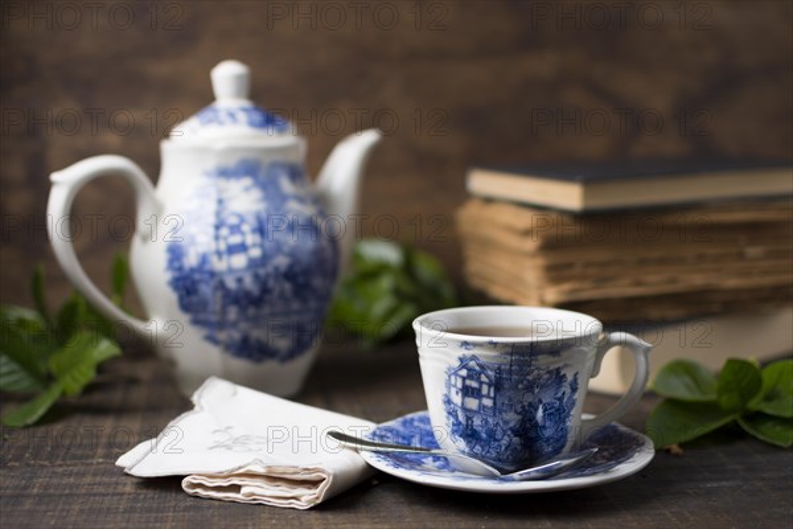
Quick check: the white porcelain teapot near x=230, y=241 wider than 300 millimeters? no
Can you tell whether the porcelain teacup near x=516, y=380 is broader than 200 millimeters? no
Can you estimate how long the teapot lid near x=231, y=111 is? 72 millimeters
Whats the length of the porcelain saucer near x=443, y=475 150 millimeters
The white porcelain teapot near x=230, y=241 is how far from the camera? 971 millimeters
